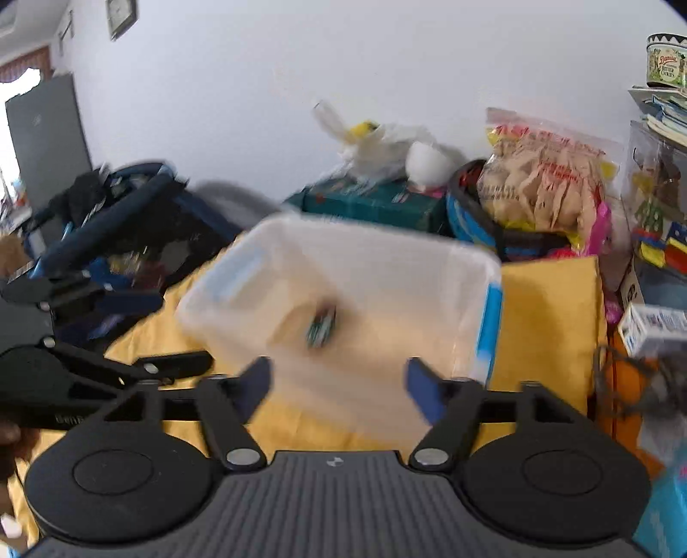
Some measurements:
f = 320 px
<question>How much extra depth does point (190, 108) have over point (358, 157)? (in mm)</question>
<answer>316</answer>
<question>the depth at point (506, 366)? (in mm)</question>
<answer>330</answer>
<question>What's the distance from my viewpoint to point (561, 412)? (in mm)</question>
<answer>65</answer>
<question>Say the depth of point (110, 303). (in mm)</question>
<answer>195</answer>
